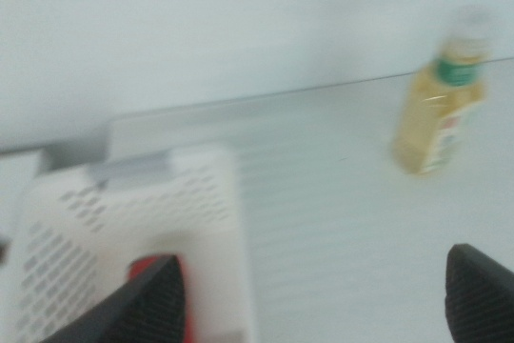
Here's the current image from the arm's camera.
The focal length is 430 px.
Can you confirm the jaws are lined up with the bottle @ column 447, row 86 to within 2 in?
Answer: no
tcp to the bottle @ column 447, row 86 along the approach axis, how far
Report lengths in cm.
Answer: 29 cm
